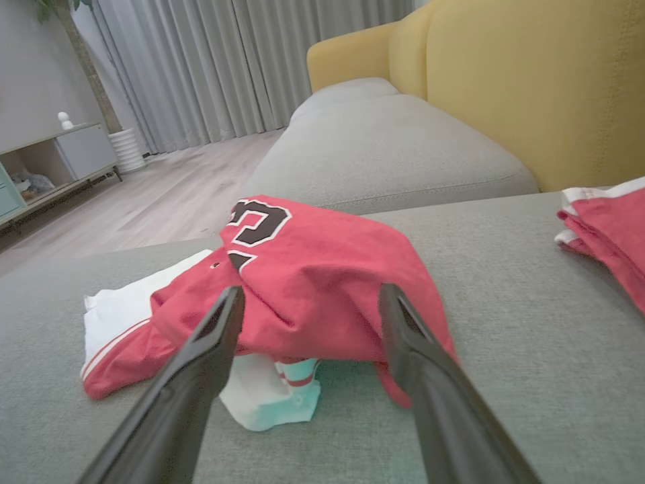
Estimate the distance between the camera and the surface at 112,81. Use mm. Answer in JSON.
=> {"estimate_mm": 3370}
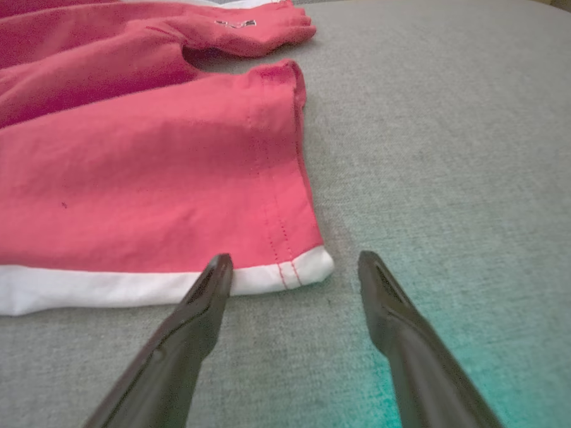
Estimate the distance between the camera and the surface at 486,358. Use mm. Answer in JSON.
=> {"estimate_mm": 89}
